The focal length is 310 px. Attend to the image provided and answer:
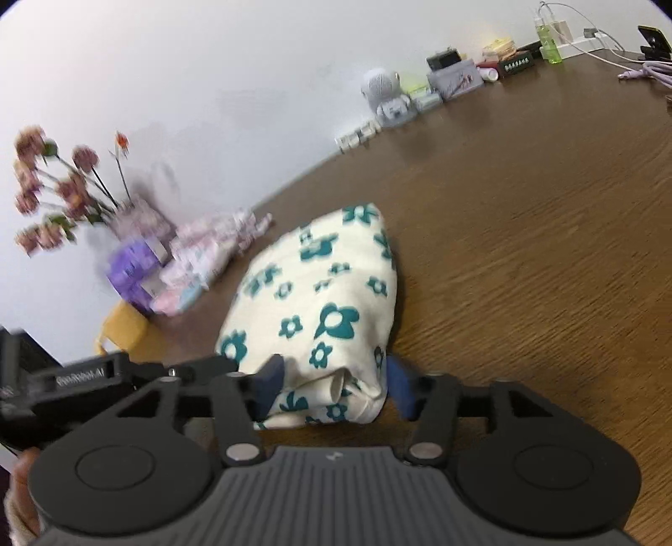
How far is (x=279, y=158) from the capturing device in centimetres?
70.0

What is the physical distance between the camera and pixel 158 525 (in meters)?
0.032

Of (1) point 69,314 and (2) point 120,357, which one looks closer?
(2) point 120,357

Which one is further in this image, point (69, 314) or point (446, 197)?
point (69, 314)

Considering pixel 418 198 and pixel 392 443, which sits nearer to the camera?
pixel 392 443

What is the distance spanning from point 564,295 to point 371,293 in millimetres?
114

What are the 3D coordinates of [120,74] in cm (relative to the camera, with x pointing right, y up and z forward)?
(-55.2, 53.7, 52.1)

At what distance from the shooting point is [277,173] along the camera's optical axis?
72.2 centimetres

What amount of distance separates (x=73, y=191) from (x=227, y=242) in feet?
1.439

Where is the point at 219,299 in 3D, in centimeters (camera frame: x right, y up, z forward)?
(-17.1, -2.2, 43.9)

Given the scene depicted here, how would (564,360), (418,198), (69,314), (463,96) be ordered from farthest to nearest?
(69,314) → (463,96) → (418,198) → (564,360)

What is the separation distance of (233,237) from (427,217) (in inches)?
13.91

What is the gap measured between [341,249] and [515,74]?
61.7cm

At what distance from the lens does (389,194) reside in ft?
1.186

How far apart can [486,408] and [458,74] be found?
67.8 centimetres

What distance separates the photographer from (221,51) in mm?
533

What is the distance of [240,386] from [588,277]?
18.7 cm

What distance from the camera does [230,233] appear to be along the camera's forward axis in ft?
1.685

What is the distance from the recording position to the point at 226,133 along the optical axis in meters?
0.656

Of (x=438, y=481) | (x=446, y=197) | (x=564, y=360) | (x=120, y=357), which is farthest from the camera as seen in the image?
(x=446, y=197)

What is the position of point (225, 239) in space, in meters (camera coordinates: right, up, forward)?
(-0.189, 0.076, 0.510)

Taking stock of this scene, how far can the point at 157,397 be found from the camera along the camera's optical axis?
0.249ft

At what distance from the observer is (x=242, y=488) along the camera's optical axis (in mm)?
45
